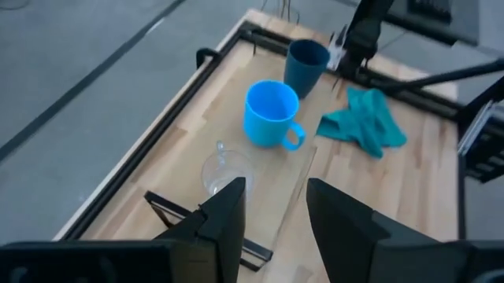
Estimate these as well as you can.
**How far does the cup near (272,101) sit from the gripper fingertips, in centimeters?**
The cup near (272,101) sits 36 centimeters from the gripper's fingertips.

